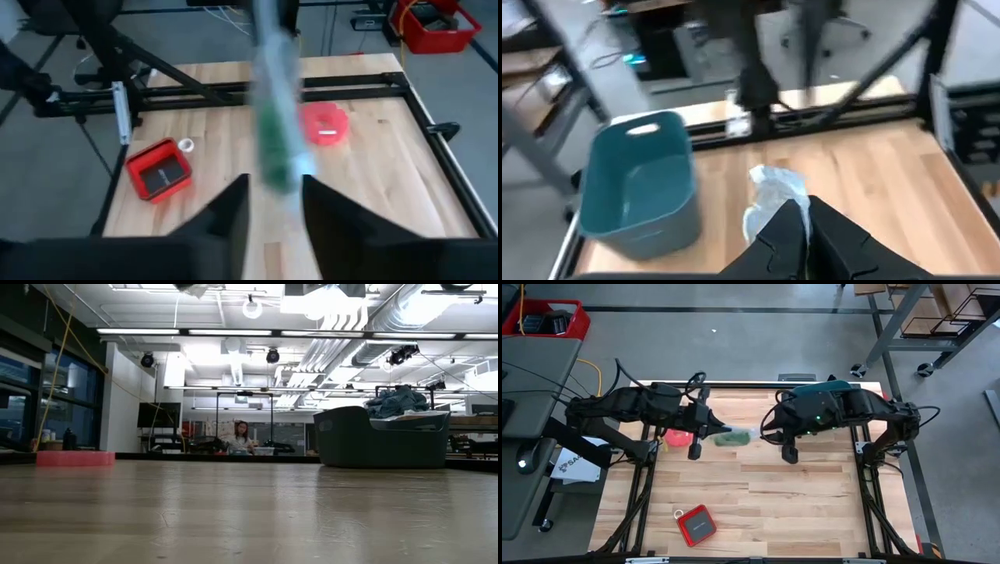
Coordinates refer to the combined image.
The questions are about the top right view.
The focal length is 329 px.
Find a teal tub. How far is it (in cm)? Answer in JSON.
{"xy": [641, 188], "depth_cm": 70.1}
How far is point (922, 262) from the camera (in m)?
0.52
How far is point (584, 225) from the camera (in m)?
0.51
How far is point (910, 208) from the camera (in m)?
0.59
